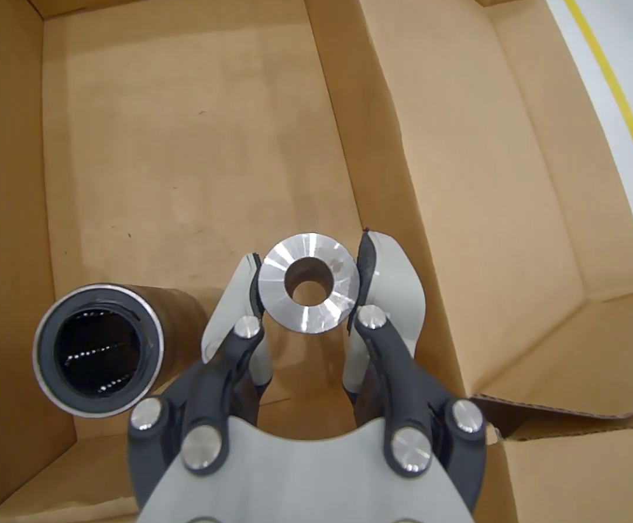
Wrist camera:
The depth at the cardboard box seen at x=175, y=132 is 190 mm.
The point at x=134, y=9 lies at roughly 197 mm from the camera.
distance from the cardboard box seen at x=175, y=132 to the point at x=268, y=393 is roughly 185 mm
Measured from the camera, the point at x=100, y=21 is 193 mm away.
The point at x=597, y=190 sits 233 mm from the camera.
The point at x=191, y=296 has a depth from the camera of 173 mm.
The point at x=536, y=86 sits 246 mm from the camera.
